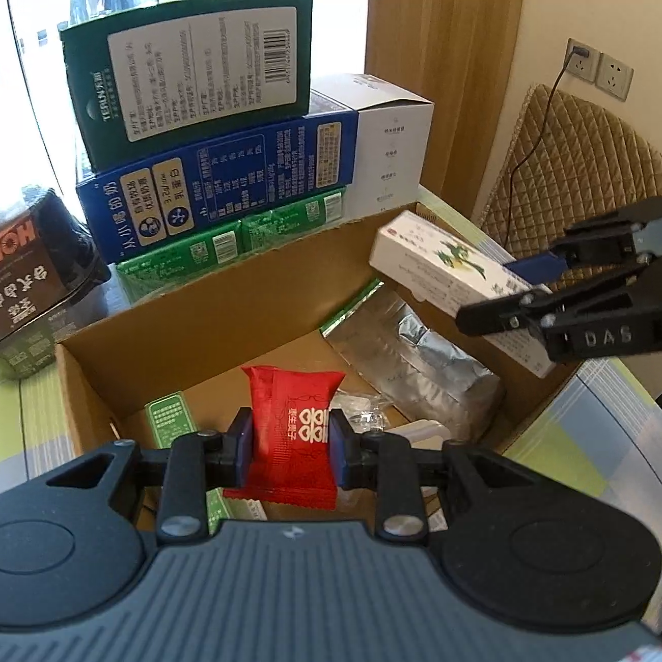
Input: Would a gripper entering from the left border of the photo reach the silver foil pouch sooner than one entering from the right border?
a) no b) yes
Output: a)
Input: Would you need to add to the cardboard box at x=163, y=77's x-coordinate to reach the centre's x?
a) no b) yes
Output: b)
Input: In an unaltered print of this photo, which half, right or left, should you tell a friend to check for the silver foil pouch?
a) right b) left
Output: a)
Input: Using clock directions with 12 straight ahead, is the cardboard box at x=163, y=77 nearer 9 o'clock or 3 o'clock for someone in front of the camera facing it?
a) 3 o'clock b) 9 o'clock
Output: a)
